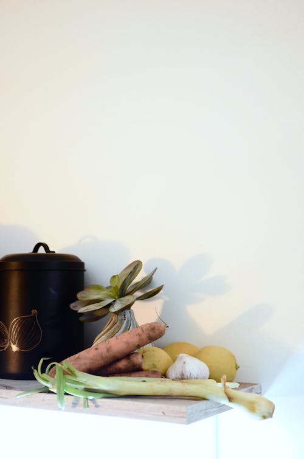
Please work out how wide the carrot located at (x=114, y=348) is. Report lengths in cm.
Somewhere near 3.2 centimeters.
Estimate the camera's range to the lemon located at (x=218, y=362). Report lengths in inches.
Depth: 48.5 inches.
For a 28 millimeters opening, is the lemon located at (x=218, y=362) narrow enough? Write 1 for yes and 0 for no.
0
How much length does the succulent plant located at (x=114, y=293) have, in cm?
Around 15.1 centimeters long.
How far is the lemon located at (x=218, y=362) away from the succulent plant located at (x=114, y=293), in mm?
209 millimeters
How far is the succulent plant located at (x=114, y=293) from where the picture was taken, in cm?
About 131.4 centimeters from the camera.
